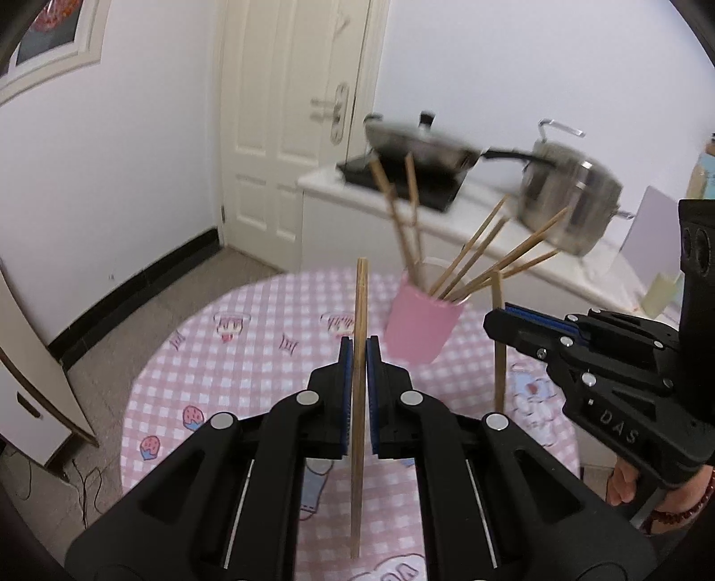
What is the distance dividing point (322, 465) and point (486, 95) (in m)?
1.020

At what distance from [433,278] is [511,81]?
2.653 ft

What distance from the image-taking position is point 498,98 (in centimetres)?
68.5

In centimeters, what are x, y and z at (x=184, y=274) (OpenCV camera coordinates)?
(-104.7, -0.8, 141.8)

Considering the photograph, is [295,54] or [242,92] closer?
[295,54]

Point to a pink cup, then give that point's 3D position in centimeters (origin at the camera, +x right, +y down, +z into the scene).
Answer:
[422, 328], at (6.9, 5.8, 29.6)

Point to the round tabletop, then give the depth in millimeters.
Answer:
(233, 339), 324 millimeters

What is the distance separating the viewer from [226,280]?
1.429 metres

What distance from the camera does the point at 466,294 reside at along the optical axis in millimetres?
289

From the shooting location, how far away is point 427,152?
1.844 feet

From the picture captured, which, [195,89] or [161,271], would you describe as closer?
[195,89]

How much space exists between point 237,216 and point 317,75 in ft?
3.102

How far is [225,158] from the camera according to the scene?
132.3cm

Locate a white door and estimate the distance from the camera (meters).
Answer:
(286, 130), 1.091 meters

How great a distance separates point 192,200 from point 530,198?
1.657 m

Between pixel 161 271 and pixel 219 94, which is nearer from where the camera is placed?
pixel 219 94

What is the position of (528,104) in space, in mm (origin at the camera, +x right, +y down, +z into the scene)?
(551, -561, 648)

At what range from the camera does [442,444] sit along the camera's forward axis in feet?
0.193

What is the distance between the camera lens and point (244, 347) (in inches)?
12.50

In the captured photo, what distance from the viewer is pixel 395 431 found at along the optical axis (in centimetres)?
6.9
